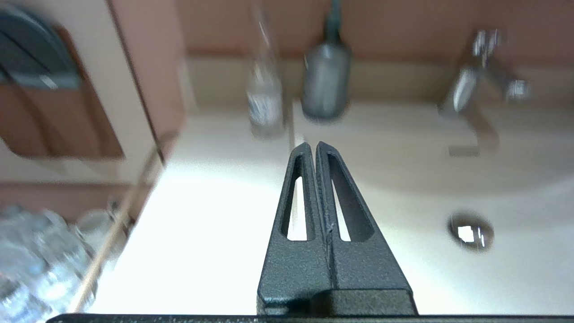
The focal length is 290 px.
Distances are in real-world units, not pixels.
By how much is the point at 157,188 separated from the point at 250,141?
0.191 m

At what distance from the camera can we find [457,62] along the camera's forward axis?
53.4 cm

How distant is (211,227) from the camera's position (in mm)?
405

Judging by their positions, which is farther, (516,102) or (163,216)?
(516,102)

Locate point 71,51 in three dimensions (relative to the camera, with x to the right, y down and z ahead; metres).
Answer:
(-0.372, -0.199, 0.493)

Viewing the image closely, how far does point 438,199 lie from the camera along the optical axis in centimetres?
55.0

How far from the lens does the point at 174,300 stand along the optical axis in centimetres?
32.6

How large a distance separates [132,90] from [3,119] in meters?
0.259

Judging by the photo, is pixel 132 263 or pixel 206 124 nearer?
pixel 132 263

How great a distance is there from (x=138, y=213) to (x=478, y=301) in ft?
1.659

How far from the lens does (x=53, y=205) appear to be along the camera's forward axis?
77.2cm

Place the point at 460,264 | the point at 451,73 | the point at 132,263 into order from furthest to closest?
the point at 451,73, the point at 460,264, the point at 132,263

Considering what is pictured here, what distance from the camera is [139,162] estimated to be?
2.239 feet

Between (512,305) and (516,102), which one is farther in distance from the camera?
(516,102)

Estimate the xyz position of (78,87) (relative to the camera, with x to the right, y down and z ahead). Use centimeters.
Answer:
(-37.6, -14.3, 51.4)

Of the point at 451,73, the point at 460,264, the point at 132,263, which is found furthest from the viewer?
the point at 451,73

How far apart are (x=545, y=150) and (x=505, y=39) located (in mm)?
216

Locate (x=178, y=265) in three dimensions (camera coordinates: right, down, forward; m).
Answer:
(-0.135, 0.124, 0.359)

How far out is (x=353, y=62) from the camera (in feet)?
1.763

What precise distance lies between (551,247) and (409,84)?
0.363 m

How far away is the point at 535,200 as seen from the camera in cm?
52.9

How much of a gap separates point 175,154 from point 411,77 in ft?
1.536

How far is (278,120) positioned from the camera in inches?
21.52
